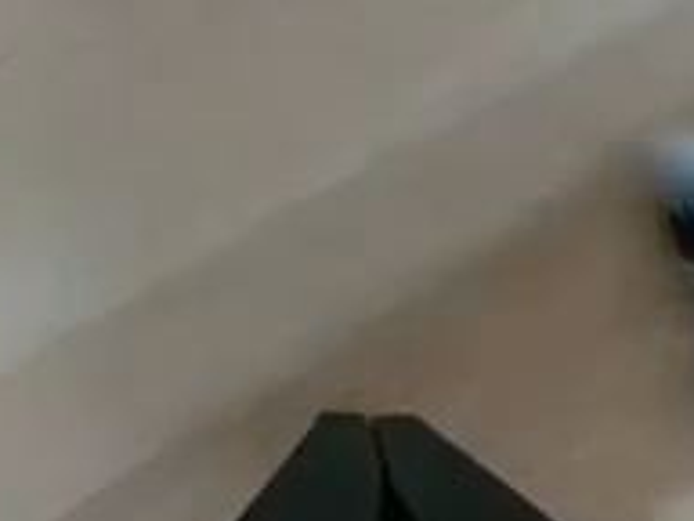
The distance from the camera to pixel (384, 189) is 101 mm.
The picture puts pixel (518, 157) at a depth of 101 mm.
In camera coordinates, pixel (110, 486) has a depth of 108 mm.
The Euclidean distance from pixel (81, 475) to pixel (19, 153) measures 31 mm.
